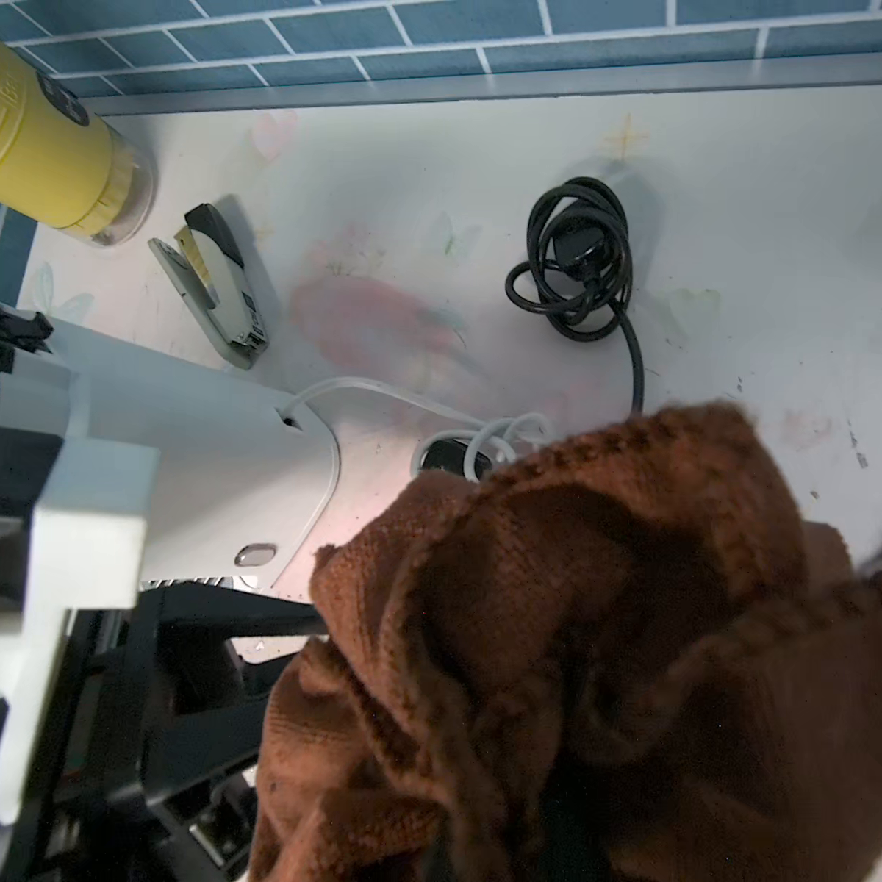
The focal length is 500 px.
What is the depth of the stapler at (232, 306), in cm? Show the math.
True size ≈ 14.2 cm
Endpoints: (182, 227), (261, 351)
Apparent size = √((261 − 182)² + (351 − 227)²) = 147 px
Distance from the camera = focal length × true size ÷ apparent size = 500 × 14.2 ÷ 147 = 48.3 cm
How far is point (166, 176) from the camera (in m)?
0.519
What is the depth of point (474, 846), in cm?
6.4
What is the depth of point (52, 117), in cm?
42.5
